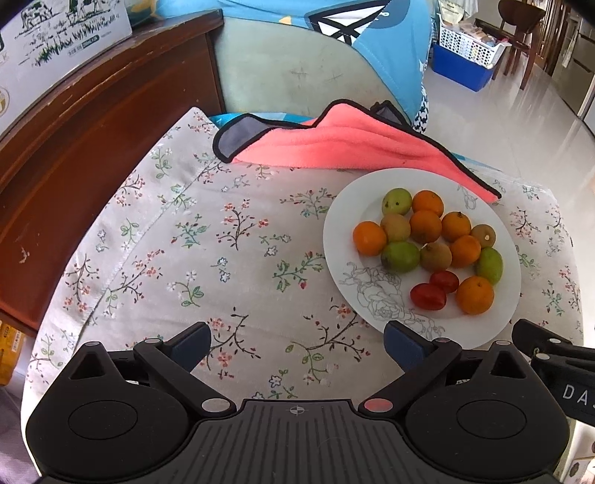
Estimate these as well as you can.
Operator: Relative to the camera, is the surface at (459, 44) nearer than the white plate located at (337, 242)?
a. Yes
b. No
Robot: b
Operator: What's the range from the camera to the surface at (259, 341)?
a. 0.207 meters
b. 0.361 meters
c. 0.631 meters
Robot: a
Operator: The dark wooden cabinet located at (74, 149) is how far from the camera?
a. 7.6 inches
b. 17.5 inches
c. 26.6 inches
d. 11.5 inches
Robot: a
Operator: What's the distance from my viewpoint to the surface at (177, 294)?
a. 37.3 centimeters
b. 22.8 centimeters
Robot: b
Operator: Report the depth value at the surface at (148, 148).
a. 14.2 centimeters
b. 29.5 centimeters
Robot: b
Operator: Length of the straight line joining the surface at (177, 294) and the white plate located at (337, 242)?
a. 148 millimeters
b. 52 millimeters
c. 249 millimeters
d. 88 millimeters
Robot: a
